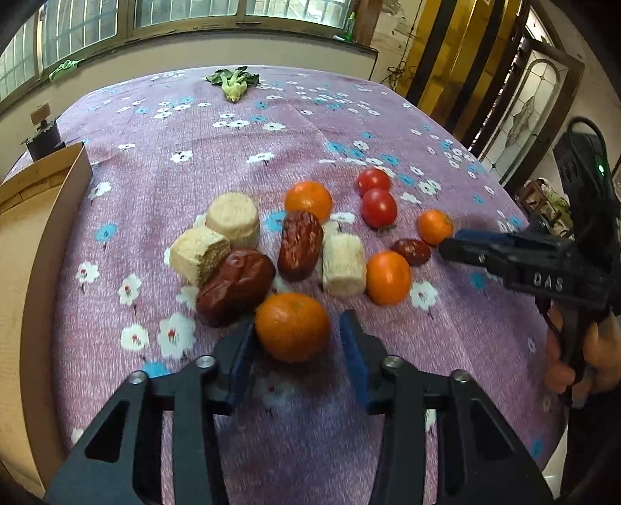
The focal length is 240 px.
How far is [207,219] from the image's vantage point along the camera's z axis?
131mm

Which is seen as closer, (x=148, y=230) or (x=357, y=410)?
(x=357, y=410)

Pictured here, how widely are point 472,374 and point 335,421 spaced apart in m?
0.109

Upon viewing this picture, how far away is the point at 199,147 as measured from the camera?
213mm

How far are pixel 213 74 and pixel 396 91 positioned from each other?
1284 millimetres

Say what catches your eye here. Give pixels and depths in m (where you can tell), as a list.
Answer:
- large red date (235, 285): 0.114 m
- cardboard box (27, 248)

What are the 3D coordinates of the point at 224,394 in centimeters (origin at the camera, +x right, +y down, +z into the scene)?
(-2.4, 4.6, 6.7)

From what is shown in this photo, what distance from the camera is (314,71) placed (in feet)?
1.686

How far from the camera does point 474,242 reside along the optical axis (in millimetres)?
139

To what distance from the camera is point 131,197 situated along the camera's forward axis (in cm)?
16.1

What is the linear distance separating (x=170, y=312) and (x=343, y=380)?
0.336ft

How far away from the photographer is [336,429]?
0.098 m

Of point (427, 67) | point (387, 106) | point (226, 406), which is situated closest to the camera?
point (226, 406)

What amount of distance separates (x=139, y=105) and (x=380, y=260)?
0.430 meters

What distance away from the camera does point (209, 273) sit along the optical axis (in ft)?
0.381

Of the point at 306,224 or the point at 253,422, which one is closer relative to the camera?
the point at 253,422

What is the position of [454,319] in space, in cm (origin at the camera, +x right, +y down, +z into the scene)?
(11.8, 4.9, 14.8)

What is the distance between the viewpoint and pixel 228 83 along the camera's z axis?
1.022 ft
